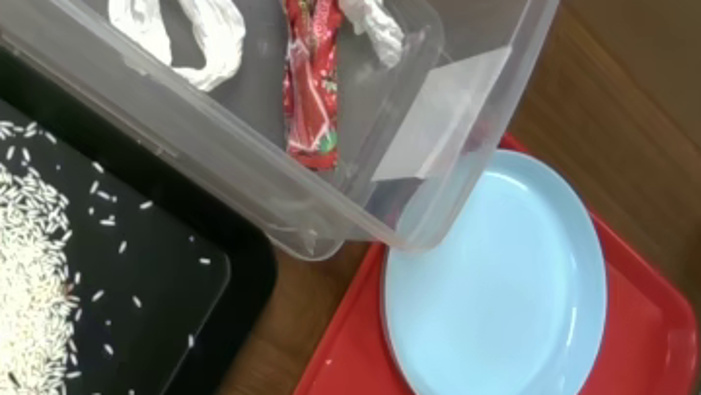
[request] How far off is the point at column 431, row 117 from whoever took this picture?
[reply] The point at column 431, row 117 sits about 14.2in away.
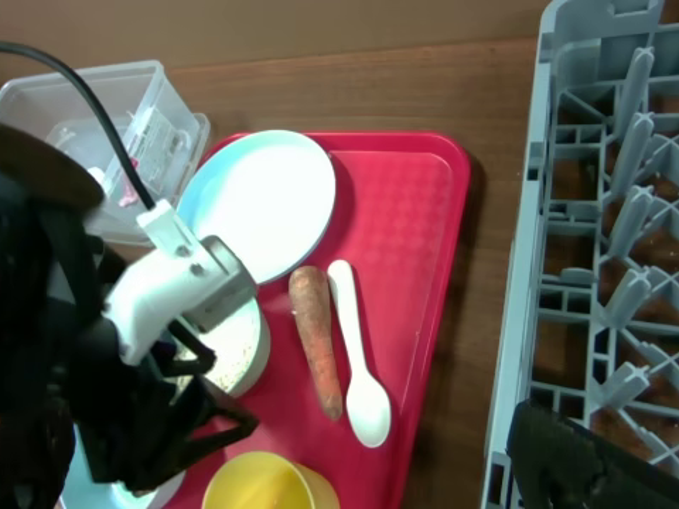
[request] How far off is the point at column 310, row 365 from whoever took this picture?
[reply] The point at column 310, row 365 sits about 14.7in away.
